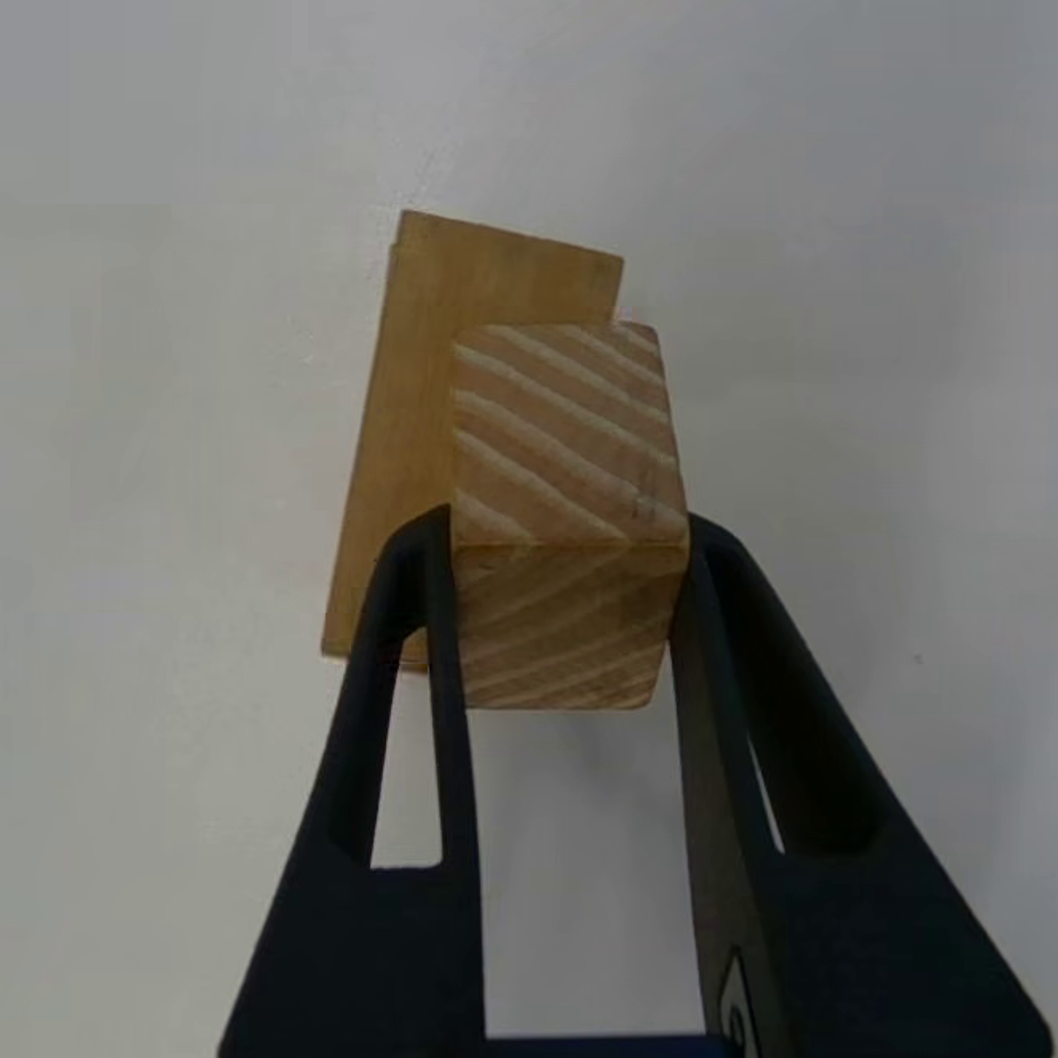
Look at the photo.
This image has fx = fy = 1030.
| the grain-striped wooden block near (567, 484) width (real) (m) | 0.026 |
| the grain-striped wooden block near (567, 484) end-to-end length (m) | 0.050 |
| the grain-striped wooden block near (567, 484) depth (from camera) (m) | 0.117 |
